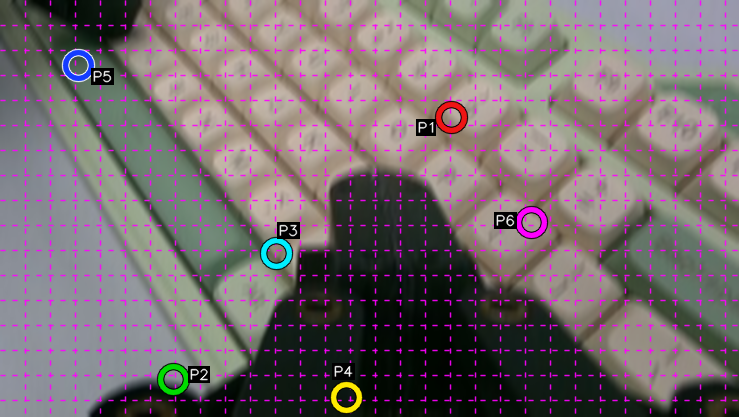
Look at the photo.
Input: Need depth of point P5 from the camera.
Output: 18 centimeters
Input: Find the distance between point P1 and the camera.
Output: 15 centimeters
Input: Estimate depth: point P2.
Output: 15 centimeters
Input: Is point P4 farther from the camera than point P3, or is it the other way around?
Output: Point P3
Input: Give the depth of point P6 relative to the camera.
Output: 13 centimeters
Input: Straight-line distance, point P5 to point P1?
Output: 13 centimeters
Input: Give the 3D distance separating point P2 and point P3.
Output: 5 centimeters
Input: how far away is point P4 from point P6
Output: 9 centimeters
